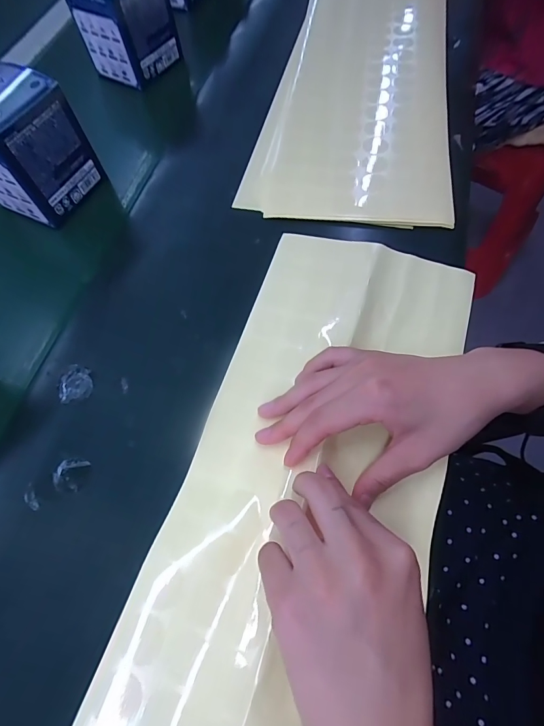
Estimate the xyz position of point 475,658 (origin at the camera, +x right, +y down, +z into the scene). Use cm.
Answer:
(16.3, 23.6, 30.2)

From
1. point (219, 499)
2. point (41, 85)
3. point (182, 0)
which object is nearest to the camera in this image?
point (219, 499)

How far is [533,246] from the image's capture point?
142.9cm

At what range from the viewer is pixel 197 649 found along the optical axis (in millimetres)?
212

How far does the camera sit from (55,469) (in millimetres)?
262

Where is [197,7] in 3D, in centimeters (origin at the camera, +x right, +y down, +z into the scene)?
(-11.0, -52.4, 55.8)

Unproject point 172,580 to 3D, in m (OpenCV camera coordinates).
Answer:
(-0.059, 0.128, 0.223)

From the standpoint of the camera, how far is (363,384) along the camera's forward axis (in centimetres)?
21.8

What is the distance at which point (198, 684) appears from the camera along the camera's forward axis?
7.98 inches

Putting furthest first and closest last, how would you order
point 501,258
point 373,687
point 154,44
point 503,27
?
point 501,258 → point 503,27 → point 154,44 → point 373,687

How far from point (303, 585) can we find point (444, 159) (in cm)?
38.6

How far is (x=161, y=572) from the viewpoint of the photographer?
22.3 cm

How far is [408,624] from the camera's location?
0.508ft

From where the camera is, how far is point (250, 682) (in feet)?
0.65

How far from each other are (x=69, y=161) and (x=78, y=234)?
0.07 m

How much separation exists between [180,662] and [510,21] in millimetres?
933

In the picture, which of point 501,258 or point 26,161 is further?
point 501,258

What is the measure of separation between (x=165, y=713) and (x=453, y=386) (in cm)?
23.4

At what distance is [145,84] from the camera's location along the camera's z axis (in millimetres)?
462

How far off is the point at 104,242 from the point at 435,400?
375mm

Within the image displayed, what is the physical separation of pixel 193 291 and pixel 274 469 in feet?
0.65

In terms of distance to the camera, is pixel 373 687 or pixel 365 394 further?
pixel 365 394

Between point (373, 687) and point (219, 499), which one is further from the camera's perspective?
point (219, 499)
